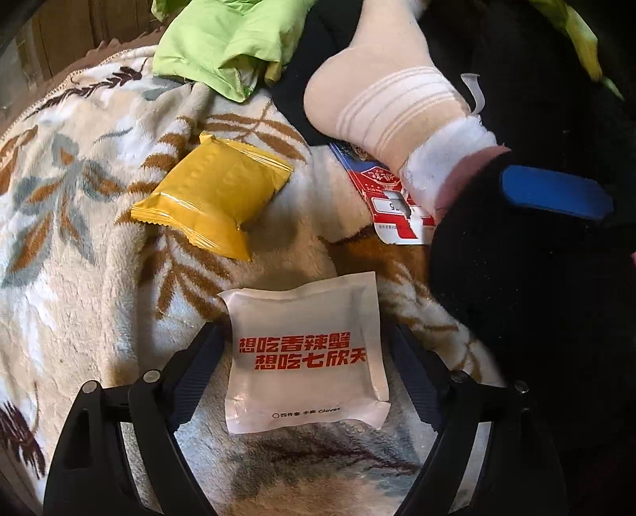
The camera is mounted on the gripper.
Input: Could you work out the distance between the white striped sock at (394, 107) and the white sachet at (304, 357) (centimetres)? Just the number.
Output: 14.3
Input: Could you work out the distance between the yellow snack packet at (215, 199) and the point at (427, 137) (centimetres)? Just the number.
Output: 11.7
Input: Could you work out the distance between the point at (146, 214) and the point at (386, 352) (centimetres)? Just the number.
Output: 13.4
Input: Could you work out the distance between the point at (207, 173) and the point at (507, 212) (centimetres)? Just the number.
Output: 14.5
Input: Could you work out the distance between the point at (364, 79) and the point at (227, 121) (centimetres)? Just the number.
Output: 10.3
